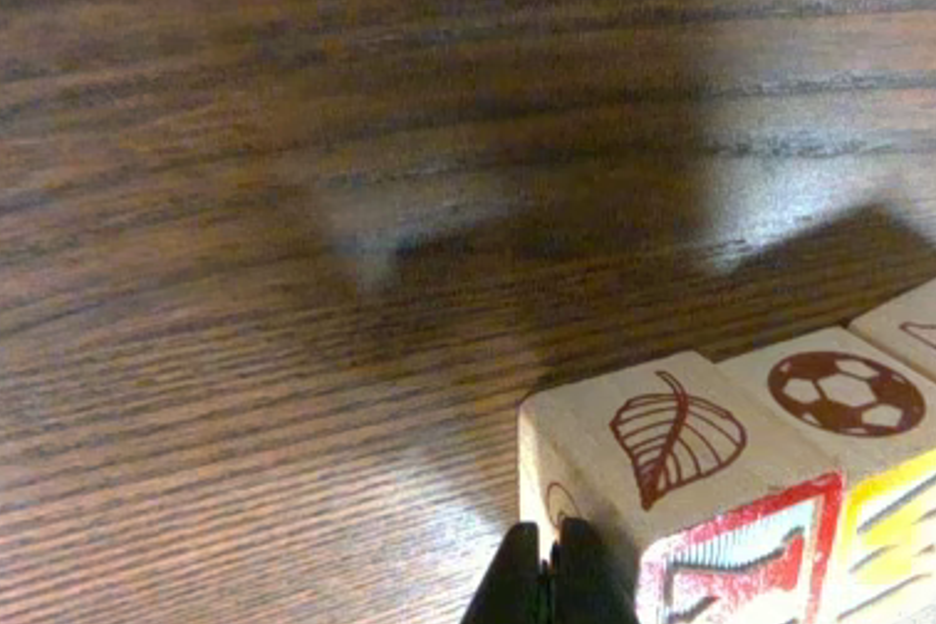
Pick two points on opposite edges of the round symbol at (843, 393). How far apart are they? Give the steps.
Actual size ≈ 2.1 cm
Endpoints: (771, 375), (923, 413)
Size in the image = √((923 - 771)² + (413 - 375)²) = 157 px
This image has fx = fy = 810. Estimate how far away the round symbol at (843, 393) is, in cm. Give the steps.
Depth = focal length × actual size / size in the image = 810 × 2.1 / 157 = 10.8 cm
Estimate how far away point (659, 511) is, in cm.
9.0
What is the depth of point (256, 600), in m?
0.101
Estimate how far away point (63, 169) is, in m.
0.073
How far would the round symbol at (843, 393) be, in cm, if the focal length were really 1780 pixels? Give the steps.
Depth = focal length × actual size / size in the image = 1780 × 2.1 / 157 = 23.8 cm
